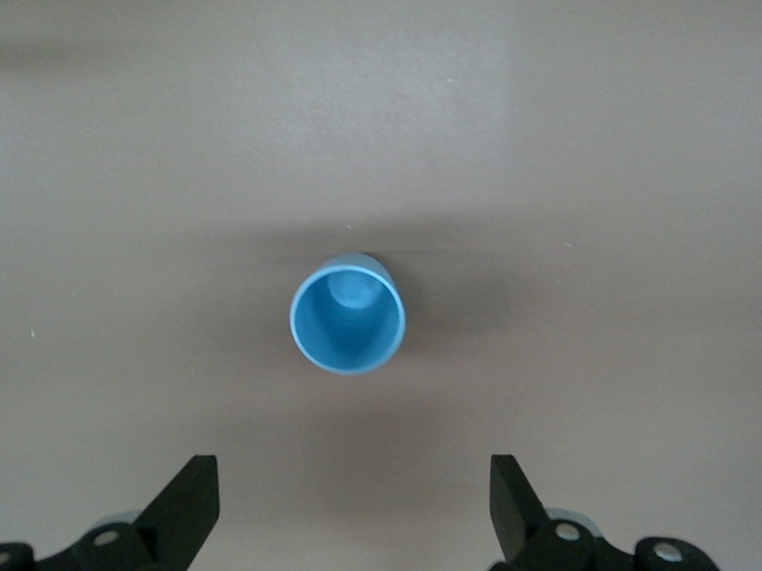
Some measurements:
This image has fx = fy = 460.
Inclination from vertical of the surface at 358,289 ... 89°
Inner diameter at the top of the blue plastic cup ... 7.4 centimeters
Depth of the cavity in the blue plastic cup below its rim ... 10.3 centimeters
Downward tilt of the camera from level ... 74°
